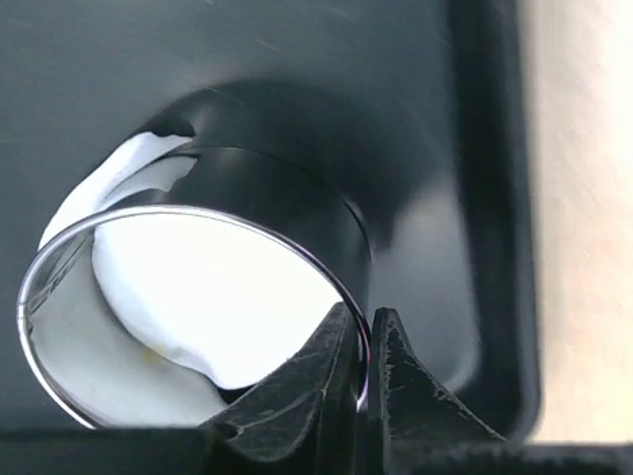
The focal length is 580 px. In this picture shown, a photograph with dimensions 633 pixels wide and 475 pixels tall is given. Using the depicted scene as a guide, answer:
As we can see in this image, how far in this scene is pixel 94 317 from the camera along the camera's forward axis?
0.540 feet

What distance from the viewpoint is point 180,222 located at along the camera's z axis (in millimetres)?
153

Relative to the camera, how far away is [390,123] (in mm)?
140

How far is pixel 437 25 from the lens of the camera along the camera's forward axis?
125mm

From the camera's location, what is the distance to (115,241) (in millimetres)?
158

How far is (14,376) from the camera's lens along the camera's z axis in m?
0.21

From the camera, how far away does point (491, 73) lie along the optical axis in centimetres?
12.9

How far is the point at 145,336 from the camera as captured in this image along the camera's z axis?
173 mm

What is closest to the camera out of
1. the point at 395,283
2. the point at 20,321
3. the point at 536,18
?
the point at 536,18

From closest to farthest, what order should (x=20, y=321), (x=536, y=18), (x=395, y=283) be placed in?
(x=536, y=18)
(x=20, y=321)
(x=395, y=283)

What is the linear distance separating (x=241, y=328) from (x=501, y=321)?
7.5 cm

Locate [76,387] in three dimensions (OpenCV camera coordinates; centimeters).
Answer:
(-6.0, 3.8, 15.7)

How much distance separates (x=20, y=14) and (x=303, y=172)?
0.07m

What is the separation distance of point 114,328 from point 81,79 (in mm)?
67

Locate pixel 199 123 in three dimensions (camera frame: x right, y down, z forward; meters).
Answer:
(-0.028, -0.028, 0.147)

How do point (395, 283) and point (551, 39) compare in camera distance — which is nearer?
point (551, 39)

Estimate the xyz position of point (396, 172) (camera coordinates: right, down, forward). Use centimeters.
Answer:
(2.1, -1.7, 14.7)

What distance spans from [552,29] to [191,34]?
0.267 ft

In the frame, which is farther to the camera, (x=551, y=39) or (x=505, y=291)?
(x=505, y=291)

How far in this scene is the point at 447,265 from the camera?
0.529ft

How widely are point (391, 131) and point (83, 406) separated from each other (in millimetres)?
104

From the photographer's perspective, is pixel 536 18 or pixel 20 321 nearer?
pixel 536 18

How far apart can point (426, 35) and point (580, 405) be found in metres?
0.14
